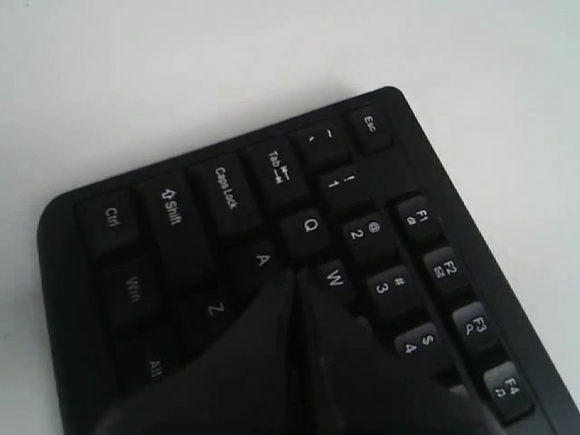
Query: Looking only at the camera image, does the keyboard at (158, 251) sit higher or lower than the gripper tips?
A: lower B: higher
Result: B: higher
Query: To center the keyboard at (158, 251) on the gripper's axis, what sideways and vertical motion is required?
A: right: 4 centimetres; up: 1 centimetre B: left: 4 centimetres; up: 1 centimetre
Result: B: left: 4 centimetres; up: 1 centimetre
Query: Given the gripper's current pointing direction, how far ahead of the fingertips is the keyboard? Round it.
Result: 3 centimetres
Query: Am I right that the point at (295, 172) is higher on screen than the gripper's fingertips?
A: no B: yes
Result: B: yes
